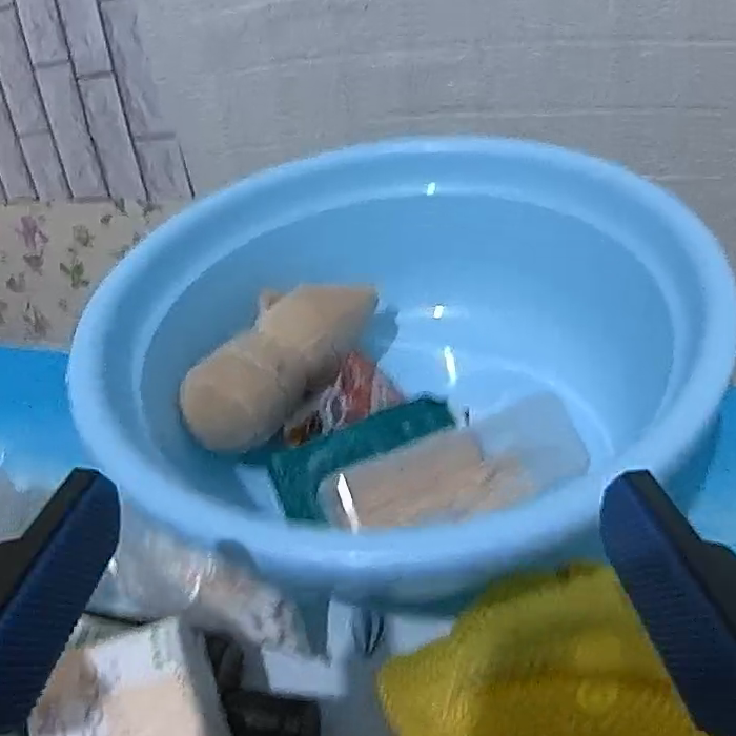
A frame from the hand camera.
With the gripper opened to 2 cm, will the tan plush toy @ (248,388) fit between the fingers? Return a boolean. false
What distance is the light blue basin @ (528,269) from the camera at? 32.0 cm.
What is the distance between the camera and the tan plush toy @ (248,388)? That's 26.4 cm.
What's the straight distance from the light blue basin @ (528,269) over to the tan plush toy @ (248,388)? Around 15.2 cm.
